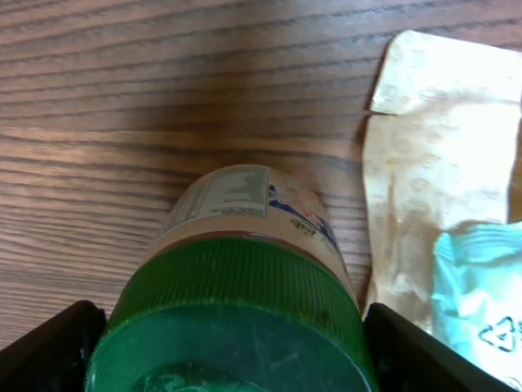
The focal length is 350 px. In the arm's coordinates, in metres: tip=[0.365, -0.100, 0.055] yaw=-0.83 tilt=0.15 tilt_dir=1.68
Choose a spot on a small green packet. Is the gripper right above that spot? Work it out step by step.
Small green packet: pixel (502, 262)
Going straight down, the gripper lands at: (240, 224)
Offset right in the picture ≈ 0.074 m
Offset up in the picture ≈ 0.017 m, after correcting for the viewing angle (in raw pixels, the point is below the landing spot)
Picture right, in the arm's axes = (cos(yaw), sin(yaw)) = (cos(-0.83), sin(-0.83)) = (0.675, -0.738)
Picture up, in the arm's axes = (-sin(yaw), cos(yaw)) = (0.738, 0.675)
Move = offset right * picture right + offset up * picture up = 0.074 * (0.675, -0.738) + 0.017 * (0.738, 0.675) = (0.062, -0.043) m
Target = tip + move = (0.365, -0.100) + (0.062, -0.043) = (0.427, -0.143) m
Distance to move = sqrt(0.062^2 + (-0.043)^2) = 0.075 m
Lined up (within 0.02 m)? 0.075 >= 0.02, so no
